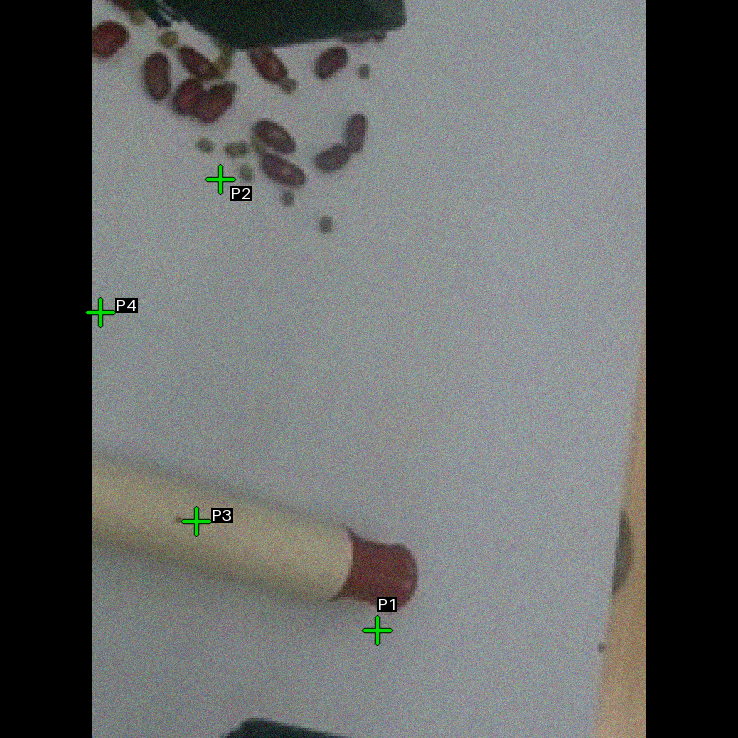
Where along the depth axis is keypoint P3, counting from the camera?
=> 20.2 cm
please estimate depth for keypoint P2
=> 24.0 cm
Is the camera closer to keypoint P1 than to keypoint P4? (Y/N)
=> N
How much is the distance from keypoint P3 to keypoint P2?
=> 11.0 cm
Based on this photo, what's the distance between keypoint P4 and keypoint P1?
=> 13.8 cm
